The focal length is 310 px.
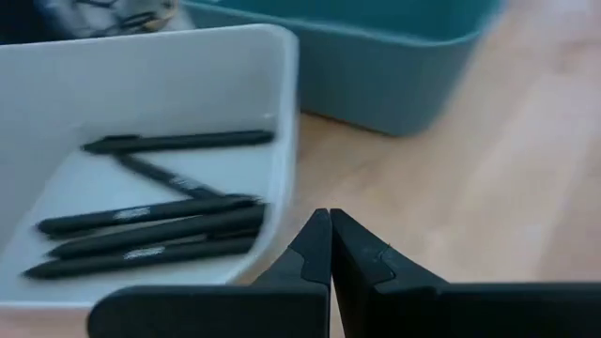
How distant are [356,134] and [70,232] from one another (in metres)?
0.190

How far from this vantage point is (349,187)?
0.189 meters

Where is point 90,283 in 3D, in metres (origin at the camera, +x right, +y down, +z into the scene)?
(-0.114, 0.059, 0.161)

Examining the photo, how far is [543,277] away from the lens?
0.477 feet

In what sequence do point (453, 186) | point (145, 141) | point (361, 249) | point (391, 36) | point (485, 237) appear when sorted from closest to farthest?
point (361, 249)
point (485, 237)
point (453, 186)
point (145, 141)
point (391, 36)

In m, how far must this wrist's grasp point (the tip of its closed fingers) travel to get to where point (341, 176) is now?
0.087

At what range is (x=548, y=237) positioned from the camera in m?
0.157

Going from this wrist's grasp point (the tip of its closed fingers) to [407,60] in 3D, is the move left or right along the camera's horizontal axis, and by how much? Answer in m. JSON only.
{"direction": "right", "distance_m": 0.041}

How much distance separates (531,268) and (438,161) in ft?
0.246

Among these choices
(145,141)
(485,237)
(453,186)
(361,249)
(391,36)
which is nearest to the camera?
(361,249)

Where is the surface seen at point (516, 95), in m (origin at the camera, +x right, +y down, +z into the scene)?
(0.158, -0.057, 0.223)

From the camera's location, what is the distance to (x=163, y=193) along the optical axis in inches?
7.54

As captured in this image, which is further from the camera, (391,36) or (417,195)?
(391,36)

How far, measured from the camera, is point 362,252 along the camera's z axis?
0.073 meters

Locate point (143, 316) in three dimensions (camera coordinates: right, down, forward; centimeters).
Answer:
(-1.9, 1.7, 3.6)

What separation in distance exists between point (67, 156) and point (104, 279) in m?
0.110

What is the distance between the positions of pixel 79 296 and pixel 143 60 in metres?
0.133

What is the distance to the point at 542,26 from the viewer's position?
27.1 centimetres

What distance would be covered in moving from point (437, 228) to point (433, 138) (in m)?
0.068

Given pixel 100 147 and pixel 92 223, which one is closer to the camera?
pixel 92 223

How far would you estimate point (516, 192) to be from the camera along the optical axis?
17.4 cm

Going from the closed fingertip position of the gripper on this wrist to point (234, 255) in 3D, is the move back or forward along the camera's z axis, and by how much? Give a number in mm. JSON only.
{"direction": "forward", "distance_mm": 55}

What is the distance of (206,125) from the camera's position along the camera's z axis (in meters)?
0.210

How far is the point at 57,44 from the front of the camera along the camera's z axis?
0.171 meters

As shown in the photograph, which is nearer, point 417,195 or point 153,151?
point 417,195

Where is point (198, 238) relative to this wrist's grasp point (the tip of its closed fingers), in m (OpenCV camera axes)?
(-0.068, 0.018, 0.060)

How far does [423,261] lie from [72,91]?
0.234 meters
